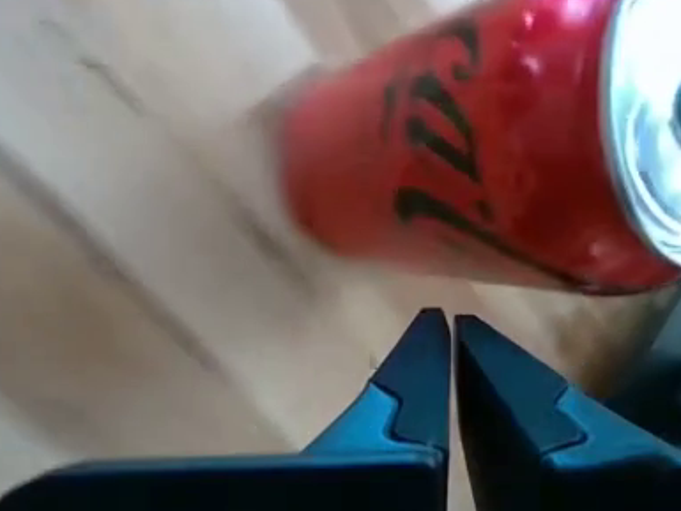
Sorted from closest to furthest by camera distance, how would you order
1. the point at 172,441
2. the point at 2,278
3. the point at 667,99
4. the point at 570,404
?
1. the point at 570,404
2. the point at 667,99
3. the point at 2,278
4. the point at 172,441

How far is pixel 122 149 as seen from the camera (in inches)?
6.52

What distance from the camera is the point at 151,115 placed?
16.8cm

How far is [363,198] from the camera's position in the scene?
0.14m

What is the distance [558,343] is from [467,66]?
0.18m

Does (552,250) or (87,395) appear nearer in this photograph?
(552,250)

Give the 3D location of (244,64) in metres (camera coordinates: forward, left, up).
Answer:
(0.179, 0.029, 0.059)

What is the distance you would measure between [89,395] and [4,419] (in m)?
0.02

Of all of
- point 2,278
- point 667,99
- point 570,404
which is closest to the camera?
point 570,404

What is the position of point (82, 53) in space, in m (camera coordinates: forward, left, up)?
(0.160, 0.068, 0.054)

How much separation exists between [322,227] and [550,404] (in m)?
0.12

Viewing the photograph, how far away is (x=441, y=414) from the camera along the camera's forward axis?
0.07 meters

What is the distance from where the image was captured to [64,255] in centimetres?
16.1

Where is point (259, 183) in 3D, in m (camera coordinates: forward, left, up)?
(0.183, 0.025, 0.023)

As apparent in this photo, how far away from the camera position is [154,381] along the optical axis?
0.565 feet

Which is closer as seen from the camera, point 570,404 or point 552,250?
point 570,404

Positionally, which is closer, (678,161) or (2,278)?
(678,161)

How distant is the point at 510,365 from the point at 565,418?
0.01 m

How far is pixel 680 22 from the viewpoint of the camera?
0.290 feet

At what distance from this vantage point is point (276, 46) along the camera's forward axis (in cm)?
18.4

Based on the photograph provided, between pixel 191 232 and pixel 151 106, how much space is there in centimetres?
3.7

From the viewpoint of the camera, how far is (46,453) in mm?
161
